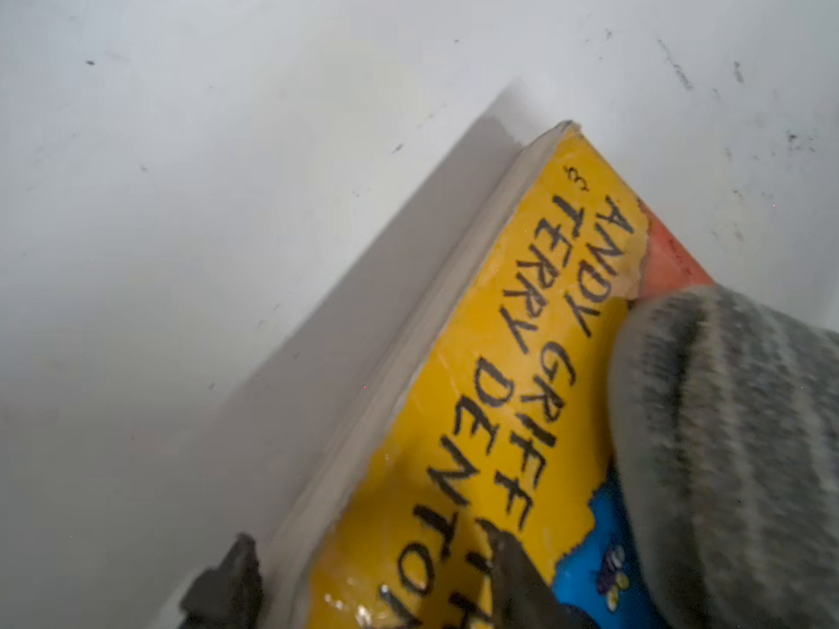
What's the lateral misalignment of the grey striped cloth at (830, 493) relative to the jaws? 8.9 cm right
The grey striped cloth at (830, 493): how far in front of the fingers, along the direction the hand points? 0.8 cm
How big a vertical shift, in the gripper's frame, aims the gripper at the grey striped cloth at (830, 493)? 0.7 cm up
